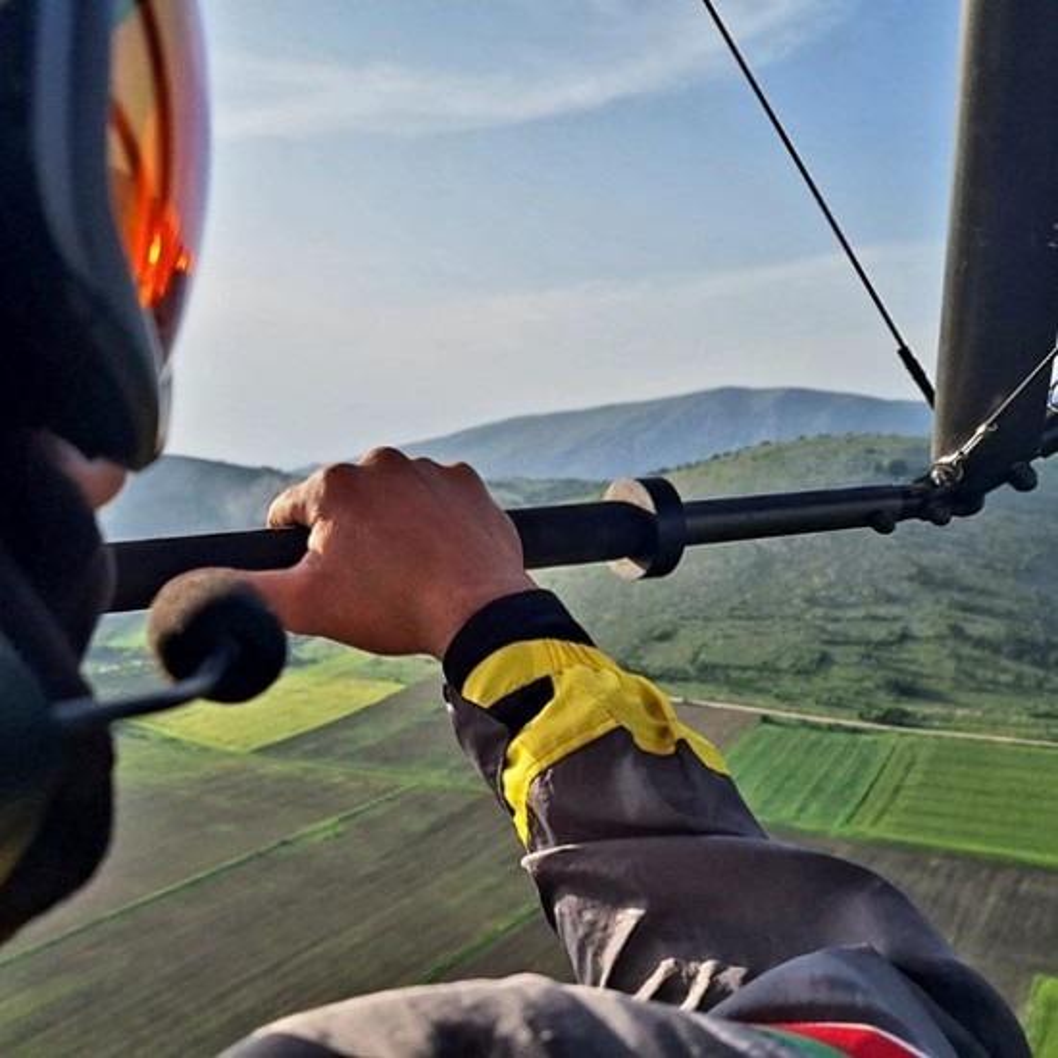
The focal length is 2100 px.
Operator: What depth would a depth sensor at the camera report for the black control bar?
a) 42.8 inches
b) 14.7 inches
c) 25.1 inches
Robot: a
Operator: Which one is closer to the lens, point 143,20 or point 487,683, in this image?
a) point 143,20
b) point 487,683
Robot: a
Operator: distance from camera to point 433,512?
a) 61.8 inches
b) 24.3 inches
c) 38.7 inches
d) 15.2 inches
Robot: c
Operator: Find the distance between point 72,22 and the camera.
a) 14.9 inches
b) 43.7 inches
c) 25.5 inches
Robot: c
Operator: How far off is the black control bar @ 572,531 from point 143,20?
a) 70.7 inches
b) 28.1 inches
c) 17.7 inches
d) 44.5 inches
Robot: c
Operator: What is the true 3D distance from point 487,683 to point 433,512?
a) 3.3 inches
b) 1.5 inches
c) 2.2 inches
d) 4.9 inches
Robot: a
